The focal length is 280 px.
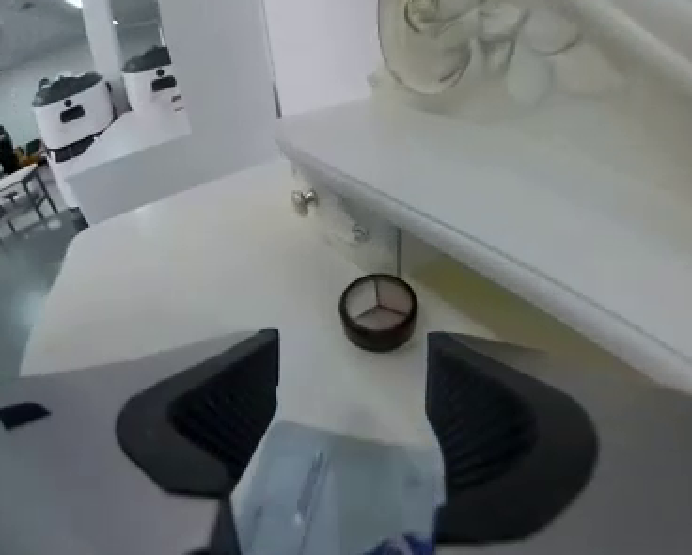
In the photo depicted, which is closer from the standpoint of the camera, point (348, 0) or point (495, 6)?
point (495, 6)

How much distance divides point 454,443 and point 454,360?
0.092 feet

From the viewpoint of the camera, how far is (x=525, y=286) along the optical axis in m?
0.093

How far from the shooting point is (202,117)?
1.961ft

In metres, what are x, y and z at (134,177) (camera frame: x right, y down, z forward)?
(-0.555, -0.228, 0.604)

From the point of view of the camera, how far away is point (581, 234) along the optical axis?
9.9 cm

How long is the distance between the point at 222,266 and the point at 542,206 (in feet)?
0.794

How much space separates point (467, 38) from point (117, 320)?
14.11 inches

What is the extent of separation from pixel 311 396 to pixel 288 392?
13 mm

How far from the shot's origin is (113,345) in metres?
0.191

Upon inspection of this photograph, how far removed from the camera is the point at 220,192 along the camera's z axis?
13.54 inches

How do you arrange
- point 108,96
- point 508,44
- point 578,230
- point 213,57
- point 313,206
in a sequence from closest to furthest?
point 578,230
point 508,44
point 313,206
point 213,57
point 108,96

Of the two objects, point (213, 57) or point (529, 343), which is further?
point (213, 57)

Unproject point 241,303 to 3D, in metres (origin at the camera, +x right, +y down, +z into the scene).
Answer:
(-0.079, 0.022, 0.215)

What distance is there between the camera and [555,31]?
10.4 centimetres

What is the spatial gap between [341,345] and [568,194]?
0.156 m

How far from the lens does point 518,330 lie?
0.565 feet

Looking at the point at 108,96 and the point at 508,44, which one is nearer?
the point at 508,44

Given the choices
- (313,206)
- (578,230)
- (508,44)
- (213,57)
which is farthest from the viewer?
(213,57)

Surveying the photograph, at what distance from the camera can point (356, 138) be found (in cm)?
19.3

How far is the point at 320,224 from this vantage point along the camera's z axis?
24.2 cm

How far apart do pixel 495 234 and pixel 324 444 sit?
0.418ft

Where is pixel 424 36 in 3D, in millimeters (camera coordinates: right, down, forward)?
(65, -187, 168)
